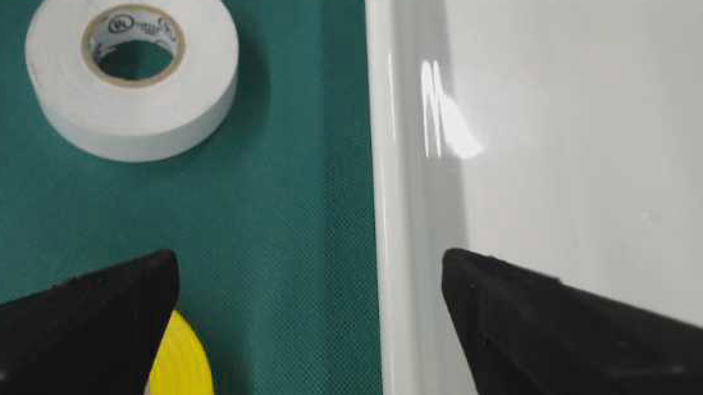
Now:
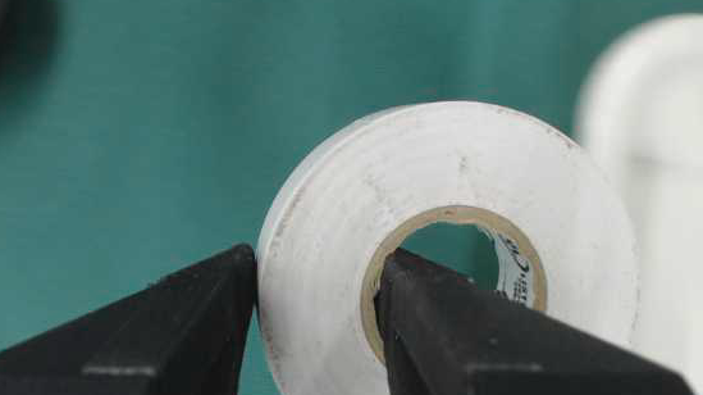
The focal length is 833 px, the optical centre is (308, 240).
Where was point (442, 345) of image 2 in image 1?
on the gripper
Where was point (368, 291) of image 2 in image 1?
moved
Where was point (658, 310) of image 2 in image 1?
[468, 48]
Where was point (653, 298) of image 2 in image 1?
[462, 41]
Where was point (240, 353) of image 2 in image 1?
on the gripper
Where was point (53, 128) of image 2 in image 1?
out of view
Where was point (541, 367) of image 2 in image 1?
on the gripper
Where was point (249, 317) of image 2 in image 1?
on the gripper
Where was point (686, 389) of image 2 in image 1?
on the gripper
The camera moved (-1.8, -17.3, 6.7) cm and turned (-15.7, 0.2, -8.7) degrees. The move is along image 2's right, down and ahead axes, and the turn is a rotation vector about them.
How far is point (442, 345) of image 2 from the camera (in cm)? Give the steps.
Match in image 1: it moves with the camera, so can't triangulate
Estimated depth: about 9.9 cm
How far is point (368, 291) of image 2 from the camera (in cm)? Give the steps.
Match in image 1: it moved, so can't triangulate
Estimated depth: about 14.1 cm
